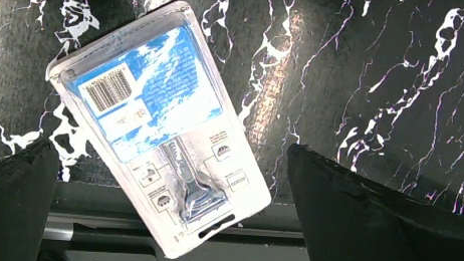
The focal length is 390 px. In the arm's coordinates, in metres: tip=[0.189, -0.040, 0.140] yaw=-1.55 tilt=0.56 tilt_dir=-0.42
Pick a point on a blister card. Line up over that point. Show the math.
Blister card: at (146, 90)
Spot straight below the gripper: (131, 68)
Error right in the picture ≈ 0.009 m
Error up in the picture ≈ -0.015 m
Picture right, in the arm's axes = (cos(yaw), sin(yaw)) = (cos(-1.55), sin(-1.55)) = (0.021, -1.000)
Picture up, in the arm's axes = (-sin(yaw), cos(yaw)) = (1.000, 0.021)
Move = error right × picture right + error up × picture up = 0.009 × (0.021, -1.000) + (-0.015) × (1.000, 0.021) = (-0.015, -0.009) m
Target = tip + move = (0.189, -0.040) + (-0.015, -0.009) = (0.174, -0.049) m
Distance to move = √((-0.015)² + (-0.009)²) = 0.017 m
Lined up to begin with (within 0.02 m)? 0.017 < 0.02, so yes
